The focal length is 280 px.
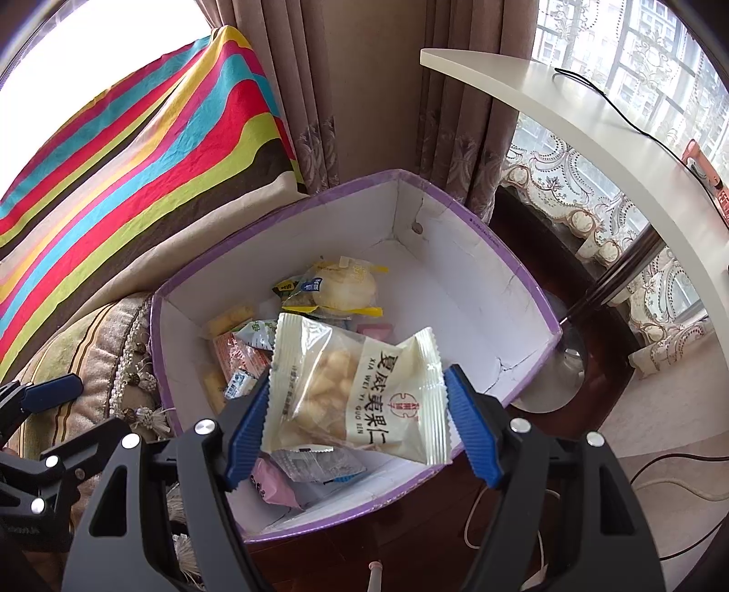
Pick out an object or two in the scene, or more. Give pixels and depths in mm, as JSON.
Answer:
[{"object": "yellow-trimmed bun wrapper", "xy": [346, 282], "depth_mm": 290}, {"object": "white curved tabletop", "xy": [570, 113], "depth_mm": 153}, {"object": "pink packet", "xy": [278, 487], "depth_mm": 196}, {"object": "purple-rimmed cardboard box", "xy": [524, 291], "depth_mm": 226}]

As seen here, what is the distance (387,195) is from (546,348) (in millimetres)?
236

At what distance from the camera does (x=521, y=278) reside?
0.23 m

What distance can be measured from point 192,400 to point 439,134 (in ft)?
2.78

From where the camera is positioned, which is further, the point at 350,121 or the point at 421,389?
the point at 350,121

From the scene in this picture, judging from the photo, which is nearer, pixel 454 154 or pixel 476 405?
pixel 476 405

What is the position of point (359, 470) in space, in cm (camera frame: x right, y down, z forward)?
(-0.4, 16.4, 23.4)

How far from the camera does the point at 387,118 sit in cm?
70.5

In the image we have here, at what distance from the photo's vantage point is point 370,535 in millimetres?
609

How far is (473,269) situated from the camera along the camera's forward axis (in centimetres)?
28.5

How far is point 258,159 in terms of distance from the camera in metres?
0.25

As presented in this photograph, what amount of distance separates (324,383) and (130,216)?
13.34 inches

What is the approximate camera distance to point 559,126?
0.15 meters

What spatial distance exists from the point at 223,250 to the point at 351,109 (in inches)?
23.39

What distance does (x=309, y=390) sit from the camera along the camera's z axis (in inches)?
4.03

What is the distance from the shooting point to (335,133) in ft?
2.15

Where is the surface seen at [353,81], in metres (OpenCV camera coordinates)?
(-0.026, -0.550, 0.548)
